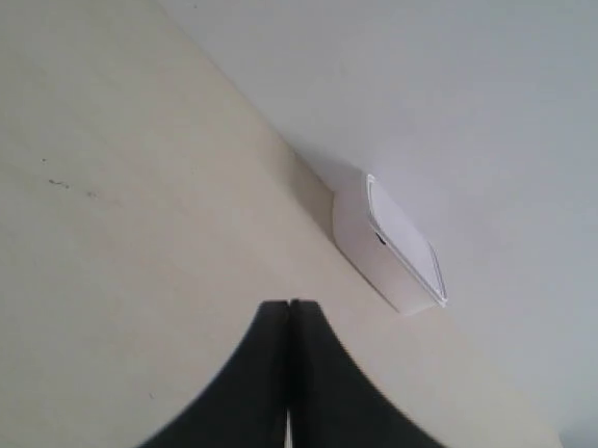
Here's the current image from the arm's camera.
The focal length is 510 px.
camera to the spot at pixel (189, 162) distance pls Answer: approx. 47.5 centimetres
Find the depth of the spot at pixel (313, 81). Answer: approx. 64.6 centimetres
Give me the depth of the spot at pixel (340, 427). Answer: approx. 7.0 centimetres
